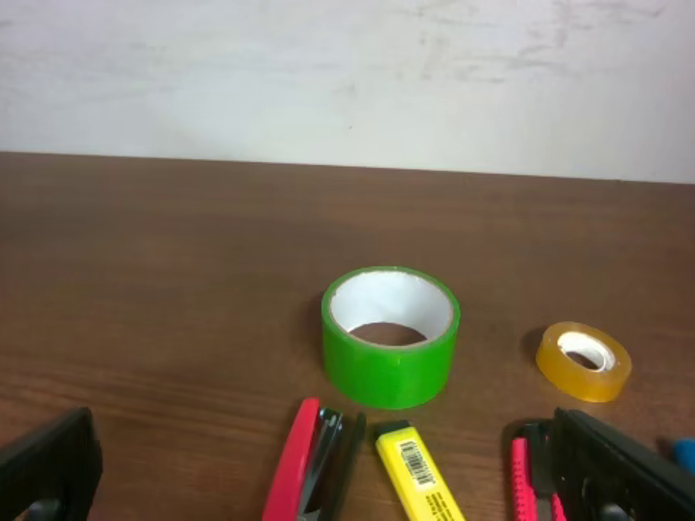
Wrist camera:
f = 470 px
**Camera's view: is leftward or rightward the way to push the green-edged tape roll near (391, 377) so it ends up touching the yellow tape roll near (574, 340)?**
rightward

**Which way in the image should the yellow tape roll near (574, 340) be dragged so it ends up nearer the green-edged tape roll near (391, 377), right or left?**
left

